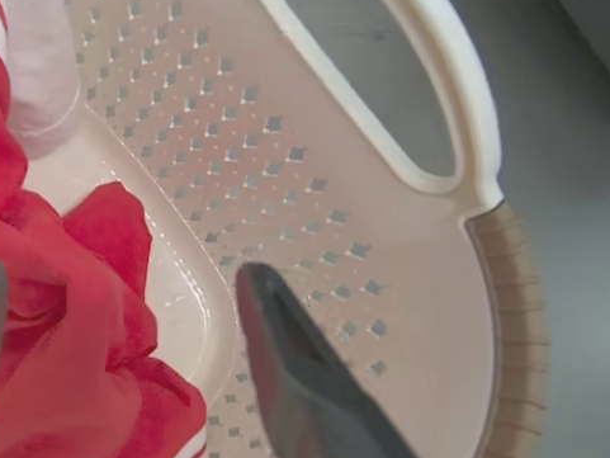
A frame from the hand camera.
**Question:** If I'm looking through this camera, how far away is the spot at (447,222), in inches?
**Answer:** approx. 7.0 in

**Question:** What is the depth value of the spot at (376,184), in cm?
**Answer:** approx. 19.1 cm

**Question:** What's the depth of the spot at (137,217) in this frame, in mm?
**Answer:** approx. 236 mm

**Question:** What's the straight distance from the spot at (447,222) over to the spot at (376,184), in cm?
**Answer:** approx. 2.4 cm

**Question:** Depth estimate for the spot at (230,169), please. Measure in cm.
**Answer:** approx. 23.0 cm

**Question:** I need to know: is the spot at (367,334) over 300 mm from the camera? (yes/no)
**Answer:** no

